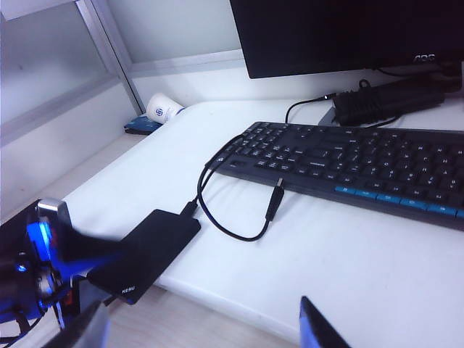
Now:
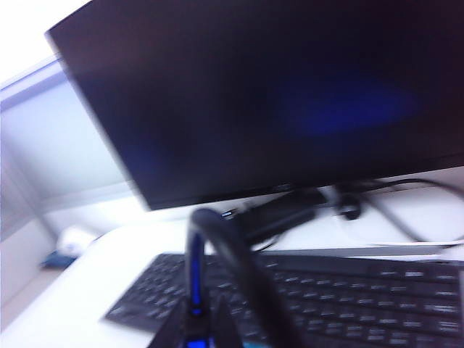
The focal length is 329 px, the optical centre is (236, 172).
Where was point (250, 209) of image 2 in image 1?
[365, 88]
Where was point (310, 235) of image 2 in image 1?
[434, 120]
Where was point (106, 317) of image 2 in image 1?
[209, 164]
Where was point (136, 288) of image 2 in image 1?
[240, 144]
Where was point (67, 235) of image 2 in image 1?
[158, 100]
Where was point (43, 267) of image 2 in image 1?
[127, 130]
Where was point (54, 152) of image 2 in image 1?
[153, 10]
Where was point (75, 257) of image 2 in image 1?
[163, 122]
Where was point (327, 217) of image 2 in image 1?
[456, 107]
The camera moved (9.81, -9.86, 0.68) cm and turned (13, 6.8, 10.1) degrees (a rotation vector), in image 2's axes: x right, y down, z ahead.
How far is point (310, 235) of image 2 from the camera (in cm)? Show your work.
Same point in image 1: (434, 120)
Lens distortion: small
With the camera's turn undone = (434, 120) rotated by (-13, -6.8, -10.1) degrees = (376, 168)
Parallax in y = 168 − 235 = -67 px
Pixels from centre = 168 − 172 = -4 px
Depth = (focal length × move down − pixels from centre × move ahead) / parallax = (329 × (-9.86) − (-4) × 0.68) / (-67) = (-3243.94 − (-2.72)) / (-67) = -3241.22 / (-67) = 48.4 cm
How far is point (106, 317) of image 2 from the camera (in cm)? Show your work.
Same point in image 1: (209, 164)
Lens distortion: small
With the camera's turn undone = (209, 164) rotated by (-13, -6.8, -10.1) degrees = (174, 248)
Parallax in y = 248 − 317 = -69 px
Pixels from centre = 248 − 172 = 76 px
Depth = (focal length × move down − pixels from centre × move ahead) / parallax = (329 × (-9.86) − 76 × 0.68) / (-69) = (-3243.94 − 51.68) / (-69) = -3295.62 / (-69) = 47.8 cm
